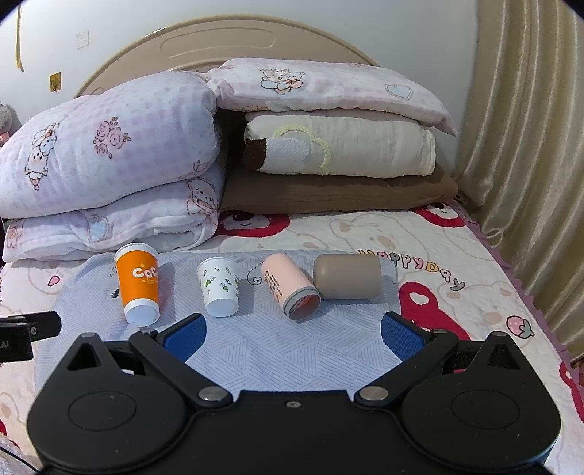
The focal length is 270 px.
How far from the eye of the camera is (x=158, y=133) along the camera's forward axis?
40.8 centimetres

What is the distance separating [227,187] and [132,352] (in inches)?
23.59

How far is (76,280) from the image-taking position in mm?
463

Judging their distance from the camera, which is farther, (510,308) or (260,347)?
(510,308)

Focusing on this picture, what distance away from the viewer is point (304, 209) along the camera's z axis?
67.0 cm

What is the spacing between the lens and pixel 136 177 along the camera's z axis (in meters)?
0.447

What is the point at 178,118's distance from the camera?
1.342ft

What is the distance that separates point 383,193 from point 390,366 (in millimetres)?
454

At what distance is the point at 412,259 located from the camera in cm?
57.8

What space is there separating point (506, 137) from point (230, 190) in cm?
104.8

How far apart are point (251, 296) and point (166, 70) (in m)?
0.855

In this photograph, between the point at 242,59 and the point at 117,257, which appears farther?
the point at 242,59

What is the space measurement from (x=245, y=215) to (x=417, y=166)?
1.520ft

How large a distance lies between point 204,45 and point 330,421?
41.03 inches

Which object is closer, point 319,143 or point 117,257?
point 117,257

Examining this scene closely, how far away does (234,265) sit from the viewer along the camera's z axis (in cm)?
45.4

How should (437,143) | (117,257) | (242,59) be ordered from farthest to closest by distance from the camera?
(437,143) > (242,59) > (117,257)

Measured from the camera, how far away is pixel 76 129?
0.371 meters

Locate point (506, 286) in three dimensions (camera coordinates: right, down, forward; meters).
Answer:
(0.514, 0.077, 0.503)

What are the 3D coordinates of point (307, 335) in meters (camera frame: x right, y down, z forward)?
(0.025, 0.125, 0.406)

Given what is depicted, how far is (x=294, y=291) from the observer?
399mm

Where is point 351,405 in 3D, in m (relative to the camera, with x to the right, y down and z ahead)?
(0.014, 0.034, 0.055)

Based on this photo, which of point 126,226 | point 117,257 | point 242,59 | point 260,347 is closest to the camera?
point 260,347
